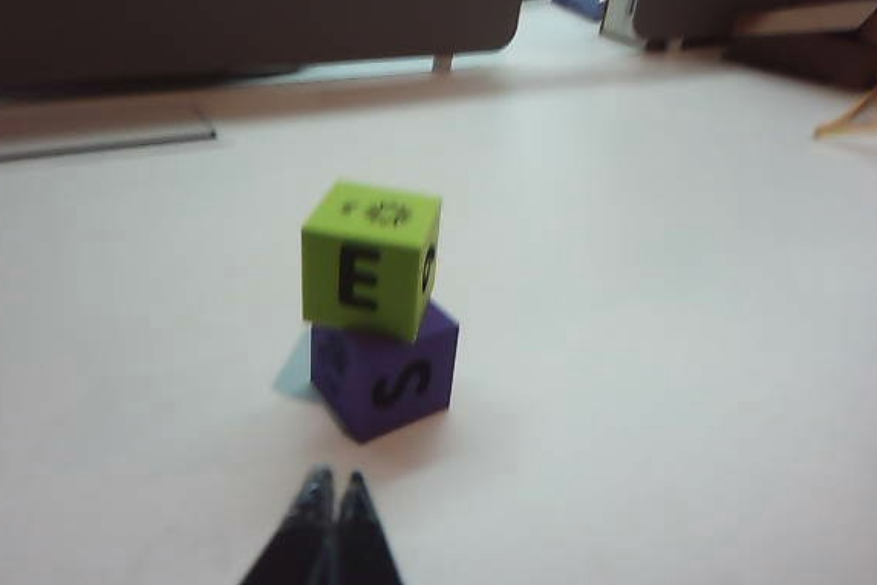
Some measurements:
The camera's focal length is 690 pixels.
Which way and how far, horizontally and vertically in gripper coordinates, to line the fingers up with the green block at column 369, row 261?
Left by 0.8 centimetres, down by 7.4 centimetres
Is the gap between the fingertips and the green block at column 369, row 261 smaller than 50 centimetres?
Yes
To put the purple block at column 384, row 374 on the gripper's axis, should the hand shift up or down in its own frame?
Down
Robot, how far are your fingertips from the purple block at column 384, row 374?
About 20.6 centimetres
